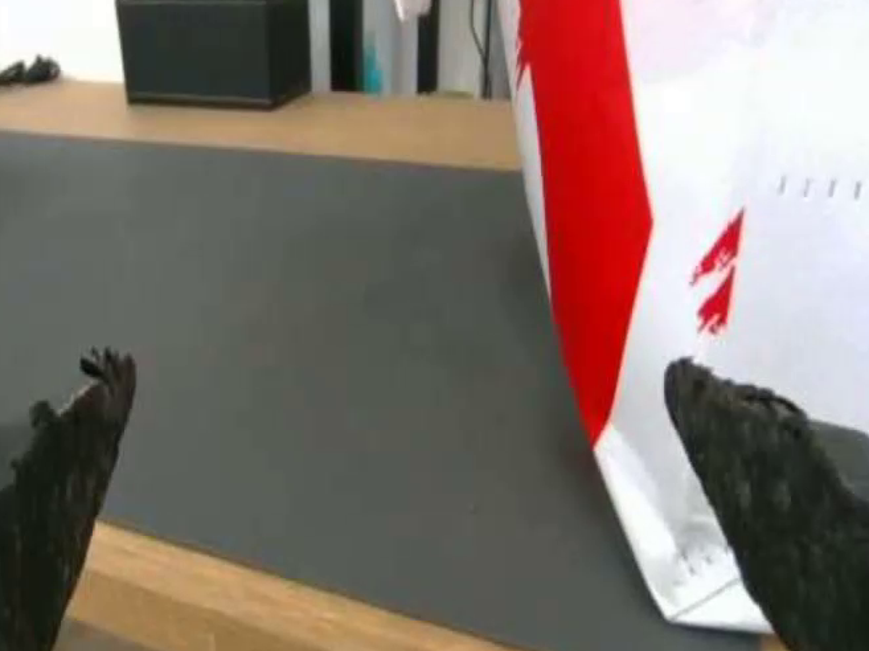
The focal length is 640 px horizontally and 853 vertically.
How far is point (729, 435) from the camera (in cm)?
10.6
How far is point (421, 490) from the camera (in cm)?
25.0
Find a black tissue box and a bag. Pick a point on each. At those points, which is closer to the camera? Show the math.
Black tissue box: at (199, 48), depth: about 74.6 cm
Bag: at (750, 101), depth: about 15.4 cm
Compare the depths: 15.4 < 74.6
Closer to the camera: bag
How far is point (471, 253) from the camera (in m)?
0.41
